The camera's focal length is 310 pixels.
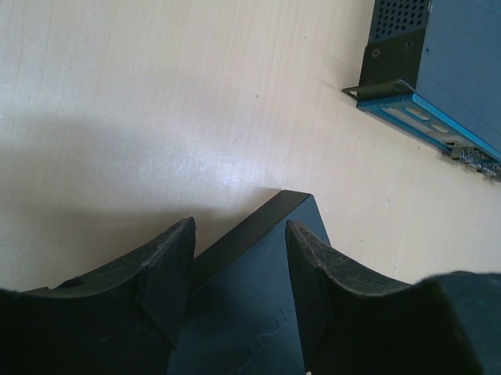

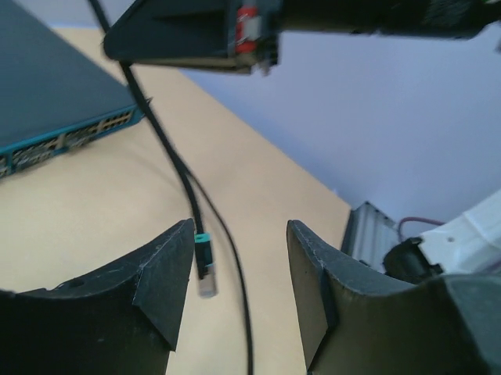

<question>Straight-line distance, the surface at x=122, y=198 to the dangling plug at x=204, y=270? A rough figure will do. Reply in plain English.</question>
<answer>The 3D distance between the surface at x=122, y=198 and the dangling plug at x=204, y=270 comes to 24 cm.</answer>
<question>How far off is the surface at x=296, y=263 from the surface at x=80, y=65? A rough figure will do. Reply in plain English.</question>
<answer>The estimated distance from the surface at x=296, y=263 to the surface at x=80, y=65 is 51 cm.</answer>
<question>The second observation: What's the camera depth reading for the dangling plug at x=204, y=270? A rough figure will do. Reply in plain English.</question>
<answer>Looking through the camera, the dangling plug at x=204, y=270 is about 20 cm away.</answer>
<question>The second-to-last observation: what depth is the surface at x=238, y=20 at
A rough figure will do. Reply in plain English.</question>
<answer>The distance from the camera to the surface at x=238, y=20 is 16 cm.</answer>
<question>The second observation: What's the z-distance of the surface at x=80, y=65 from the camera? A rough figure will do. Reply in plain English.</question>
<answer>The range from the camera to the surface at x=80, y=65 is 47 cm.</answer>
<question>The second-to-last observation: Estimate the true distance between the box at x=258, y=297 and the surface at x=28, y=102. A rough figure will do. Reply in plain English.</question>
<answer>The surface at x=28, y=102 lies at a distance from the box at x=258, y=297 of about 13 cm.</answer>
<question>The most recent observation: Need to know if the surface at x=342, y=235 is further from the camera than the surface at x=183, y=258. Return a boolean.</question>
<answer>true</answer>
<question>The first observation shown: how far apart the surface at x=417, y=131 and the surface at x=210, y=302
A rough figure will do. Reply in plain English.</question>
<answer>Straight-line distance, the surface at x=417, y=131 to the surface at x=210, y=302: 23 cm.</answer>
